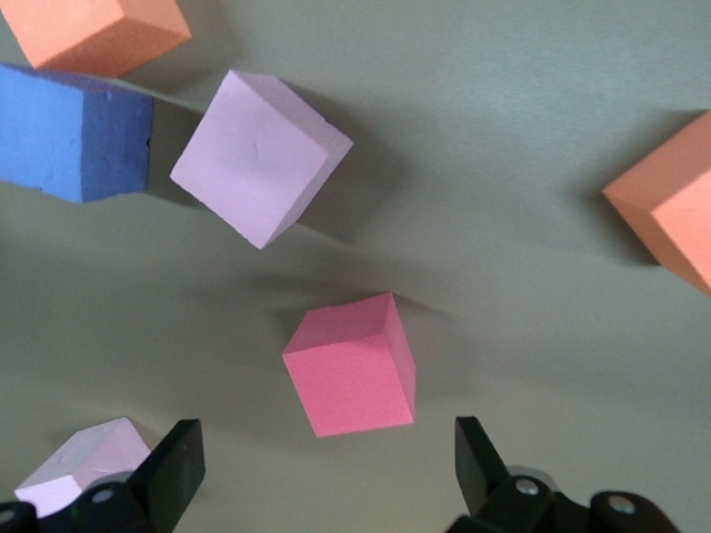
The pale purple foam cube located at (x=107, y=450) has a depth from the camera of thirty-four centimetres.
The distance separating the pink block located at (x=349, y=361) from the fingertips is seven centimetres.
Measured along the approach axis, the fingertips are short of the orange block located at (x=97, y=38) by six centimetres.
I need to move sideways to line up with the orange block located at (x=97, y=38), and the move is eleven centimetres left.
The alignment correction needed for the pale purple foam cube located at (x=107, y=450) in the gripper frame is nineteen centimetres left and ten centimetres down.
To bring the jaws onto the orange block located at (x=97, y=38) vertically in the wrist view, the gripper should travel sixteen centimetres up.
